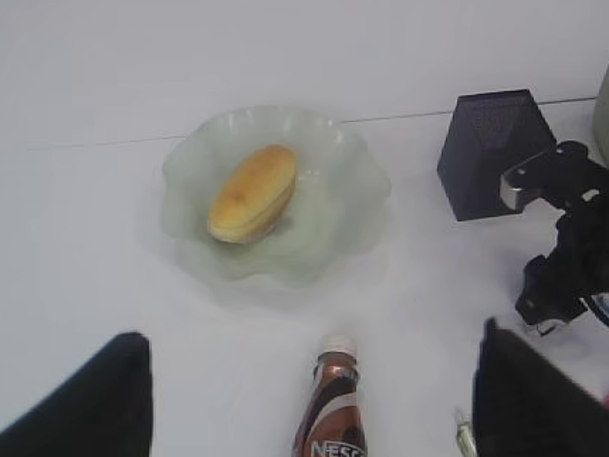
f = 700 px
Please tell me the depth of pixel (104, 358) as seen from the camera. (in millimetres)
107 mm from the camera.

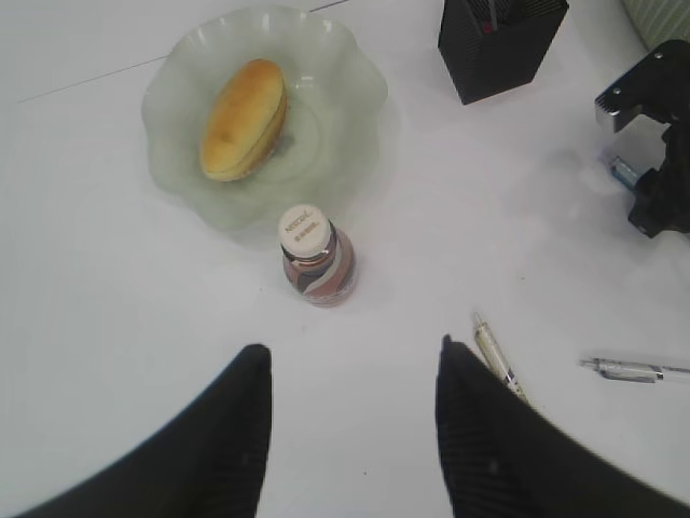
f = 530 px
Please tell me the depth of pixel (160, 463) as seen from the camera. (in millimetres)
73 mm from the camera.

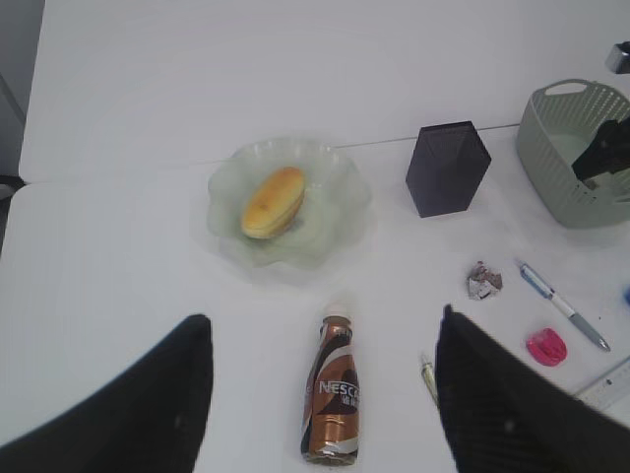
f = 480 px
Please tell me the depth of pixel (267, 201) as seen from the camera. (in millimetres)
614 mm from the camera.

